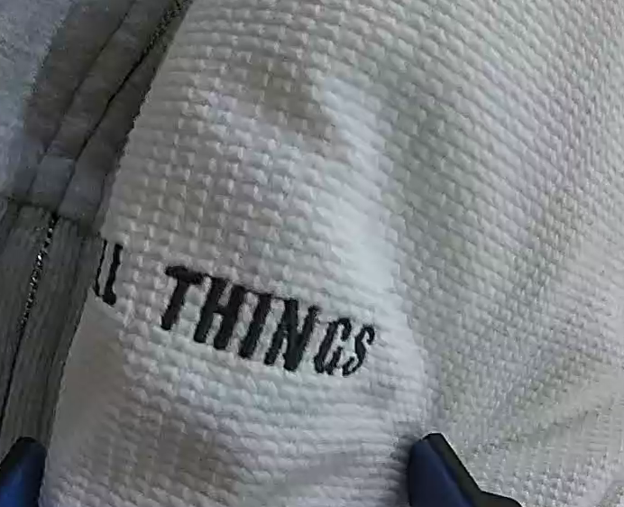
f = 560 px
The point at 526,114 is how far from the camera? Roughly is fine.
Answer:
About 9 cm.
Depth reading at the white waffle-knit garment located at 453,83? Roughly is fine.
Answer:
About 9 cm.
Say the depth of the point at 385,94. Roughly is fine.
Answer:
About 9 cm.
Say the depth of the point at 313,30. Roughly is fine.
Answer:
About 8 cm.
how far the point at 158,422 from the white waffle-knit garment located at 453,83
Roughly is fine.
Answer:
About 7 cm.
